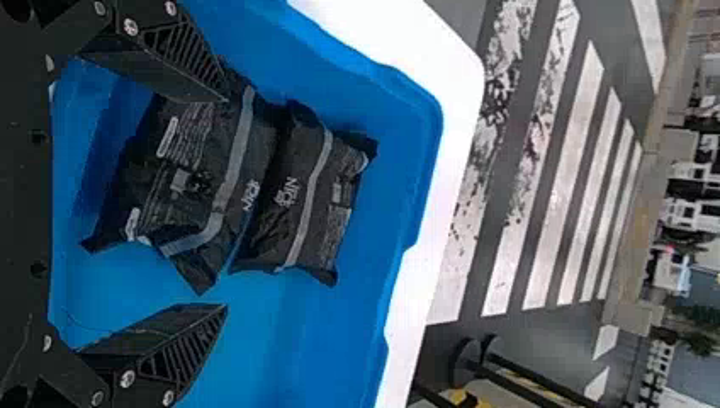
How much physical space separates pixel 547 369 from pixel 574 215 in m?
1.667

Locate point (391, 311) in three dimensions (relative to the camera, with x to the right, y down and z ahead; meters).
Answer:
(0.035, 0.125, 0.420)

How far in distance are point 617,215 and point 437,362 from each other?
4136mm

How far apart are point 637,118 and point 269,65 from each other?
18.985 ft

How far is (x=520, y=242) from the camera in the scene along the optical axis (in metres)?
2.682

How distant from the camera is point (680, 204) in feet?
23.827

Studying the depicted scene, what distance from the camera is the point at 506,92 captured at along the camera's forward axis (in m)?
2.113

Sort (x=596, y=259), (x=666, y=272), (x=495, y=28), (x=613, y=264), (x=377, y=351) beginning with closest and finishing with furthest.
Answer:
1. (x=377, y=351)
2. (x=495, y=28)
3. (x=596, y=259)
4. (x=613, y=264)
5. (x=666, y=272)

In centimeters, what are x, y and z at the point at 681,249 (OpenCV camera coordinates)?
(646.0, 93.3, 731.3)

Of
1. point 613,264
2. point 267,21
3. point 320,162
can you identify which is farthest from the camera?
point 613,264

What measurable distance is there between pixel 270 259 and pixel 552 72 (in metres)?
2.820

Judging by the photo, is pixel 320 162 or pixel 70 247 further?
pixel 320 162

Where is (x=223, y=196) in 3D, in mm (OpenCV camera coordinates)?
(-83, -4, 223)

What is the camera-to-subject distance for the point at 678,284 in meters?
7.172

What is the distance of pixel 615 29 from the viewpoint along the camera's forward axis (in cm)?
333.9

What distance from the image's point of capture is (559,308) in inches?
146.58

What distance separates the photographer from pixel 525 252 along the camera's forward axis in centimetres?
279.2

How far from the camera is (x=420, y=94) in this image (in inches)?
10.75

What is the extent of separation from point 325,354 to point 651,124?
645.4cm

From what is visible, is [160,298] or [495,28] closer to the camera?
[160,298]

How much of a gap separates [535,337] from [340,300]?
3.643 m

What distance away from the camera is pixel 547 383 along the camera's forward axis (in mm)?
2254

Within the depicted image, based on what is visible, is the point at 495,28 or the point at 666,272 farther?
the point at 666,272
